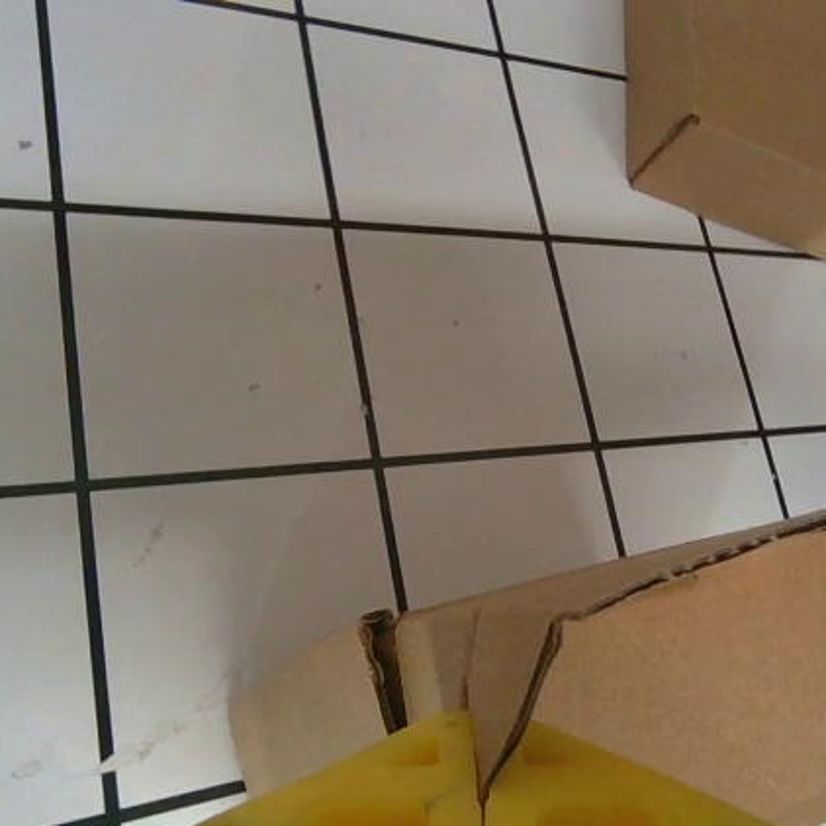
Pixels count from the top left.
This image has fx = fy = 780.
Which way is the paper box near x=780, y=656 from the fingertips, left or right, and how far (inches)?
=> 2.1 right
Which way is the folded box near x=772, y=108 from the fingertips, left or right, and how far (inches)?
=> 5.7 right
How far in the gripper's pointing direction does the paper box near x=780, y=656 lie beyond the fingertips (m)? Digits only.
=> 0.035
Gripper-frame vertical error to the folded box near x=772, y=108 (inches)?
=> 2.6 up
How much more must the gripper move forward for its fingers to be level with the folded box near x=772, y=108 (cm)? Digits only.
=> 34.0
